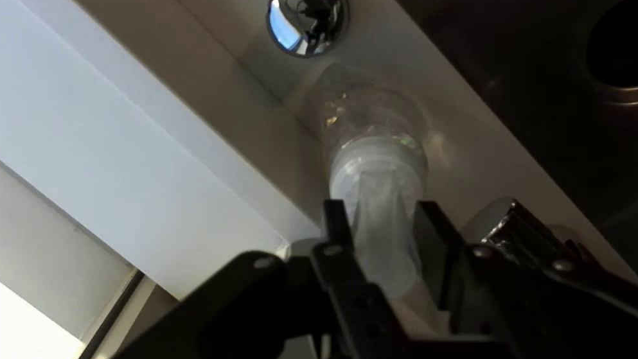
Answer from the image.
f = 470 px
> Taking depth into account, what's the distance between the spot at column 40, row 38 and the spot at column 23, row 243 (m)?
0.393 m
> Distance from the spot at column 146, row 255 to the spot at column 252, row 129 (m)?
0.095 m
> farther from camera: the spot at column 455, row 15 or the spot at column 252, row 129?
the spot at column 455, row 15
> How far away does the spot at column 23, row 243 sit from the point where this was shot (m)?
0.515 m
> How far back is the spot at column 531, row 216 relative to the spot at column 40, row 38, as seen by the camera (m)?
0.067 m
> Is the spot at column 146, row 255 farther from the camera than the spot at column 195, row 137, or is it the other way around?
the spot at column 146, row 255
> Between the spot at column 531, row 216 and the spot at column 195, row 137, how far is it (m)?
0.193 m
